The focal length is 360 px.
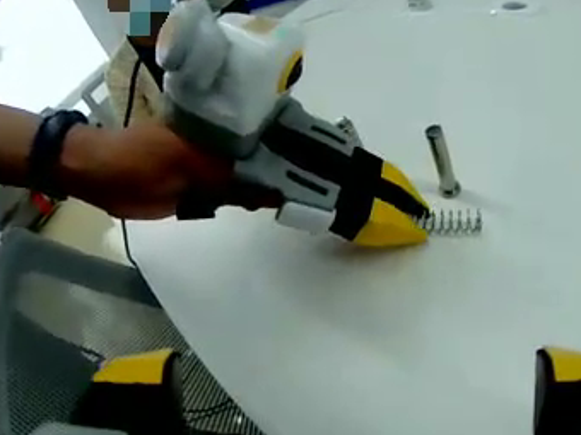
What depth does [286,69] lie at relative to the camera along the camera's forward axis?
175 mm

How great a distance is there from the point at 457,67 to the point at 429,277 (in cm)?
26.8

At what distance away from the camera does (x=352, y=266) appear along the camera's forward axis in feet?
0.81

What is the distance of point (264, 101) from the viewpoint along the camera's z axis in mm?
179

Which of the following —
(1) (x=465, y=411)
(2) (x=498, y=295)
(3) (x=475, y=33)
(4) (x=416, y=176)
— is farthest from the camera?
(3) (x=475, y=33)

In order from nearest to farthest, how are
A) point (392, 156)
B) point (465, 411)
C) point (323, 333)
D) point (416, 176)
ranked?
point (465, 411) → point (323, 333) → point (416, 176) → point (392, 156)

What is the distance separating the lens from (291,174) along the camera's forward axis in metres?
0.21

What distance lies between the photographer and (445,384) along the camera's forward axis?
0.16 metres

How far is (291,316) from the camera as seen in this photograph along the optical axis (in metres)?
0.25

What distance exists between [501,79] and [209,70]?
297 millimetres

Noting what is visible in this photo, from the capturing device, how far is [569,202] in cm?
18.5

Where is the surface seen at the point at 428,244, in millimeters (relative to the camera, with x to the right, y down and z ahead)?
(91, 19, 227)

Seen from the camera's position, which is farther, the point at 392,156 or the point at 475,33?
the point at 475,33

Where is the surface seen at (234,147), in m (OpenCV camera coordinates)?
(-0.031, -0.037, 0.191)

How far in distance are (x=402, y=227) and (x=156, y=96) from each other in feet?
3.23

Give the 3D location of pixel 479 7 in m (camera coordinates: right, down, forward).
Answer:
(0.283, -0.329, 0.433)

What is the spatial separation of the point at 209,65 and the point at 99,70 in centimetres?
457.8

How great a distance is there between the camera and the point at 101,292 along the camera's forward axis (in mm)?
377

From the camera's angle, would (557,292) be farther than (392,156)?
No

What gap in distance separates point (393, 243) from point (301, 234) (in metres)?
0.09

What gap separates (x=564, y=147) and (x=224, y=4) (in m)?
2.52

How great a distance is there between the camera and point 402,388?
176 mm

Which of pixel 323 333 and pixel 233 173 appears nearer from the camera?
pixel 233 173
